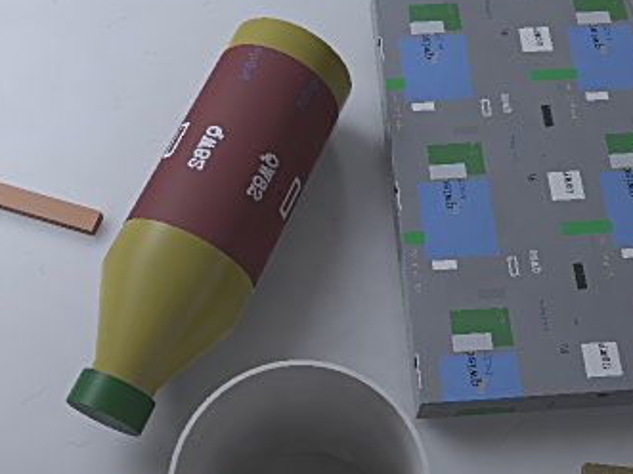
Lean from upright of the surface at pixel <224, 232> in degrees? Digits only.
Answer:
56
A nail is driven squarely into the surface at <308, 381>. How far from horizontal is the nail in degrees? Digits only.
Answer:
1
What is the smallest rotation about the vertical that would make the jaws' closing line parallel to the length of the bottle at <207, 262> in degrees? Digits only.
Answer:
67
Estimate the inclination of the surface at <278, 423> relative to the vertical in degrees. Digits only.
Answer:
1
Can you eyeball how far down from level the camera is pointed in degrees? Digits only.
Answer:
63
